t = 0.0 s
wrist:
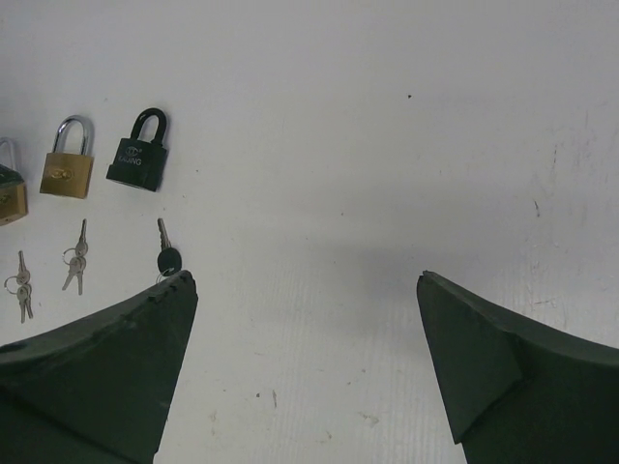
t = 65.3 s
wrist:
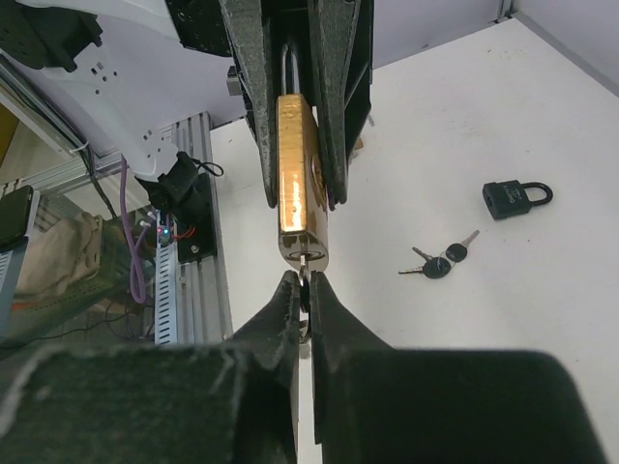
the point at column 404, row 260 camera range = 54.6 cm
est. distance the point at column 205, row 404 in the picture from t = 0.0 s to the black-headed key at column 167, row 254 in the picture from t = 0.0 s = 15.1 cm
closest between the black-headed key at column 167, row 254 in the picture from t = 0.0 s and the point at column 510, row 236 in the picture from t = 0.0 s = the point at column 510, row 236 in the picture from t = 0.0 s
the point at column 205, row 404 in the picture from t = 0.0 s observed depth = 35.6 cm
